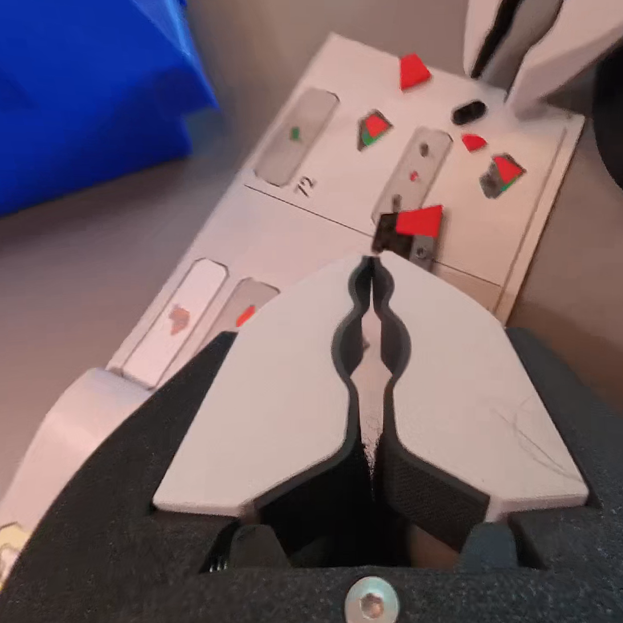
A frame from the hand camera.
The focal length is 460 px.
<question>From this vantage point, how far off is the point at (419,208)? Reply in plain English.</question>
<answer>The distance between the lens and the point at (419,208) is 177 mm.</answer>
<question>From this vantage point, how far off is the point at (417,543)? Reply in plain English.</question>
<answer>The distance between the lens and the point at (417,543) is 147 mm.</answer>
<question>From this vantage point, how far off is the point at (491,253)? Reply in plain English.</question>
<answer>The distance between the lens and the point at (491,253) is 172 mm.</answer>
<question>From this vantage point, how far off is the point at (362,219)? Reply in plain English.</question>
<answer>The distance between the lens and the point at (362,219) is 187 mm.</answer>
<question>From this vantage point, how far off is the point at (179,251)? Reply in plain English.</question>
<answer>The distance between the lens and the point at (179,251) is 197 mm.</answer>
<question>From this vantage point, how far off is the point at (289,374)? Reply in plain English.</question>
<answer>The distance between the lens and the point at (289,374) is 88 mm.</answer>
